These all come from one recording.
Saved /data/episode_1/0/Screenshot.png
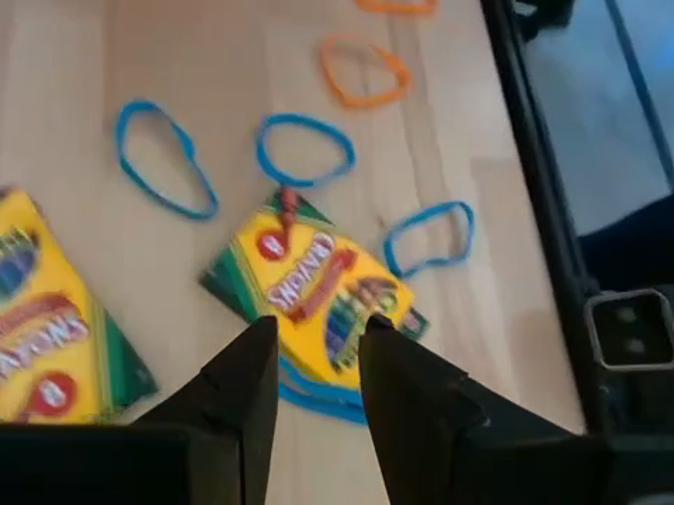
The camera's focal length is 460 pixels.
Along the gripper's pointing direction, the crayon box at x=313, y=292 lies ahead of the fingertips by 116 mm.
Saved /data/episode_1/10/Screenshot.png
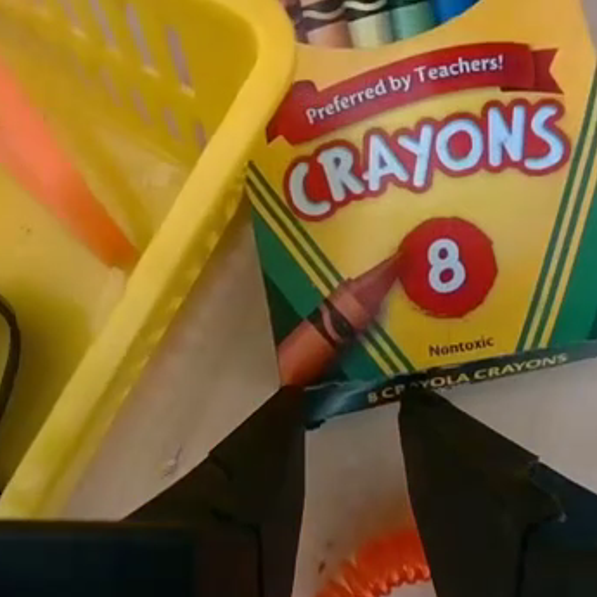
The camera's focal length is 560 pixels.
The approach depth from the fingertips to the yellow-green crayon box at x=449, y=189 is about 5 mm.
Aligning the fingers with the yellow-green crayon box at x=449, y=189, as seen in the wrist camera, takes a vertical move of 42 mm up.
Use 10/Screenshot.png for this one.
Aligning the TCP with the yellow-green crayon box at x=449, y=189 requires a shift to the right.
